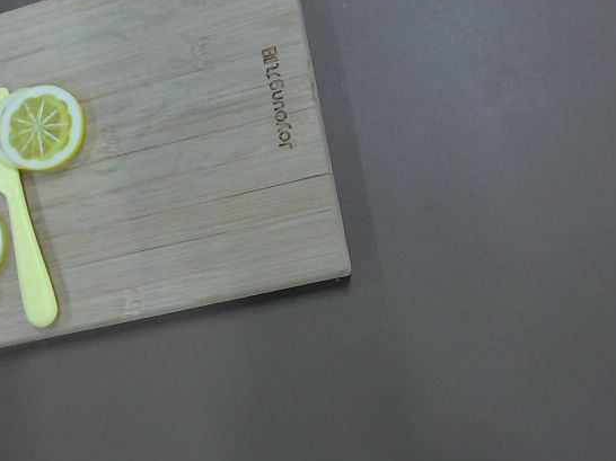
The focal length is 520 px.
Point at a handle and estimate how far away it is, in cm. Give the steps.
Location: (35, 285)
Edges: (8, 192), (46, 325)
Size in pixels = √((46 - 8)² + (325 - 192)²) = 138 px
Physical size ≈ 9.6 cm
Depth = focal length × physical size / size in pixels = 520 × 9.6 / 138 = 36.2 cm
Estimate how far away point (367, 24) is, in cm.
35.3
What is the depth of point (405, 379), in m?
0.325
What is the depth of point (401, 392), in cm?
32.5
